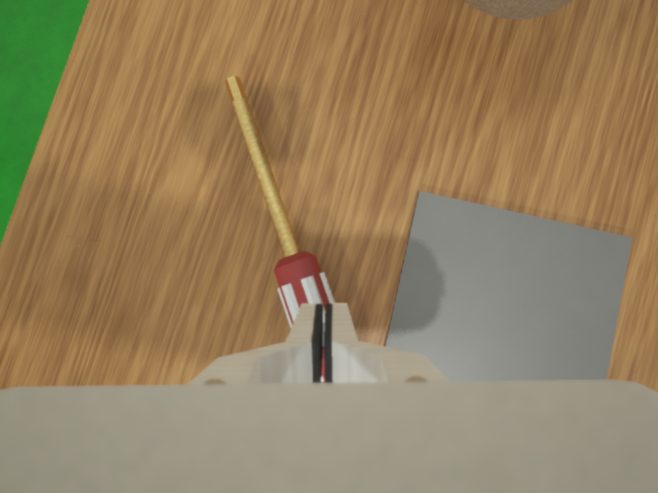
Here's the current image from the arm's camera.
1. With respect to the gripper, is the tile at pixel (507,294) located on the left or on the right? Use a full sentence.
The tile at pixel (507,294) is positioned to the gripper's right.
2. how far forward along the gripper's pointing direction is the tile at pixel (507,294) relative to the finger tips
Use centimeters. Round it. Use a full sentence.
Along the tool axis, the tile at pixel (507,294) sits beyond the tool tip by 3cm.
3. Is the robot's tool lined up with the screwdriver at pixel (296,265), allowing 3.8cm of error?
yep
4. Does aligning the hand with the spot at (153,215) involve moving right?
nope
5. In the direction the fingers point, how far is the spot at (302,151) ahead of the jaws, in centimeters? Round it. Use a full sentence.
Along where the gripper points, the separation between its tips and the spot at (302,151) is 6cm.
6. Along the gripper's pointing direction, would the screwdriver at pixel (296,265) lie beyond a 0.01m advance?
yep
